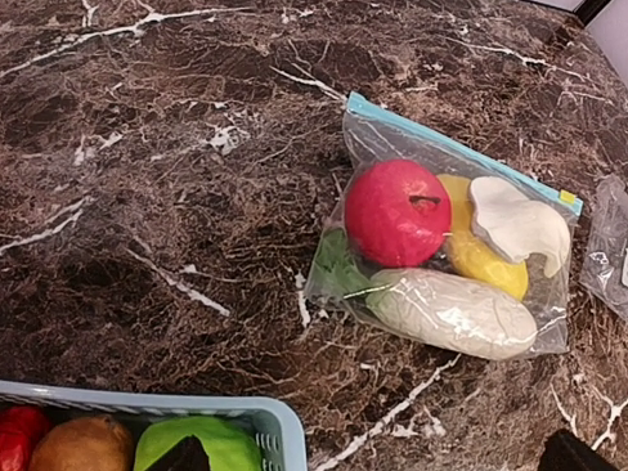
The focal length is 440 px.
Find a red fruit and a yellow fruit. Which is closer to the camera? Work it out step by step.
Red fruit: at (397, 206), depth ≈ 29.1 cm
Yellow fruit: at (471, 255), depth ≈ 32.1 cm
Compare the depths: 29.1 < 32.1
Answer: red fruit
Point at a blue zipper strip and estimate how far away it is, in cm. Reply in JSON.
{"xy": [359, 104], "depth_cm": 35.0}
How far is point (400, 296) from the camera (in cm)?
28.9
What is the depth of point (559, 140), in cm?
50.8
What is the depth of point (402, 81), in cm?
44.1
